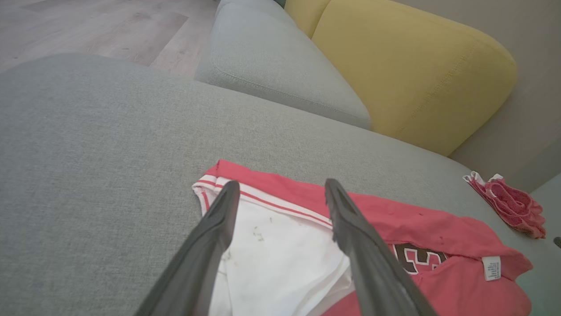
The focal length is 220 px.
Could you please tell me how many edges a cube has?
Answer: A cube has twelve edges.
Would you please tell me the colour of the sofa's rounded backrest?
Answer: Mustard yellow
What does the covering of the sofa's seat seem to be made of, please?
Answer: It seems to be made of woven fabric.
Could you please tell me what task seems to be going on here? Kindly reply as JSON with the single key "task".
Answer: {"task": "handling or folding clothing on a sofa"}
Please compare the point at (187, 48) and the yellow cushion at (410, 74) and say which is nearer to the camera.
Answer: The yellow cushion at (410, 74)
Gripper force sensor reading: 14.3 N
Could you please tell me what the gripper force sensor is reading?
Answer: The gripper force sensor is reading 14.3 N.
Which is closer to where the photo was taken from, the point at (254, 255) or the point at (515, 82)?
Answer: The point at (254, 255)
